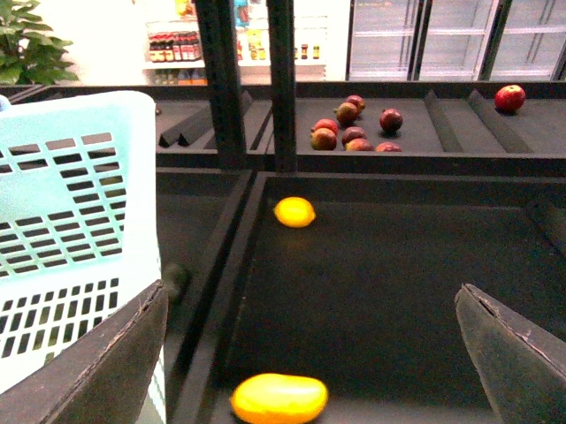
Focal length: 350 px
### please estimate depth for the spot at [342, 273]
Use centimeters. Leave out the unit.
67.5

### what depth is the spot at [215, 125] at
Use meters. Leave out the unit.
0.824

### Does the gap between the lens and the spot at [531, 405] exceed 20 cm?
No.

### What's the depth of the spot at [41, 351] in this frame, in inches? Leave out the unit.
13.2

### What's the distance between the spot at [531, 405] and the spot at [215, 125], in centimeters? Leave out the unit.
81.9

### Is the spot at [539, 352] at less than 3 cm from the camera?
No.

